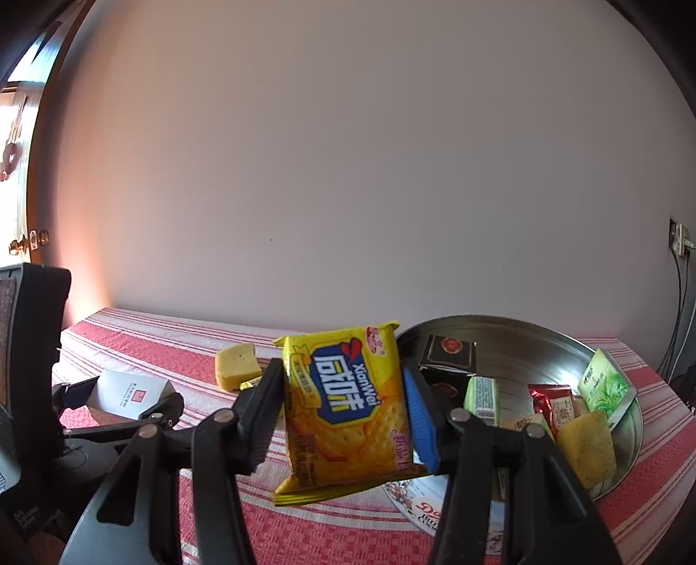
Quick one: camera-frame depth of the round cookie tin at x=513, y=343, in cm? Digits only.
28.0
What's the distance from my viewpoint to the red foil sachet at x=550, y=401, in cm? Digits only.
17.2
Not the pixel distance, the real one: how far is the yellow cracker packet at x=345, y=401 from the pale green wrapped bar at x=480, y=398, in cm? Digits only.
13.2
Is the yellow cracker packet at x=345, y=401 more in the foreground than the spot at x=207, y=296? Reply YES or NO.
YES
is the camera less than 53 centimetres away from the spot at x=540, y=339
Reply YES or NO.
YES
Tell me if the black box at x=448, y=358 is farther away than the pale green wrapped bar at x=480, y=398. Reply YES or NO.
YES
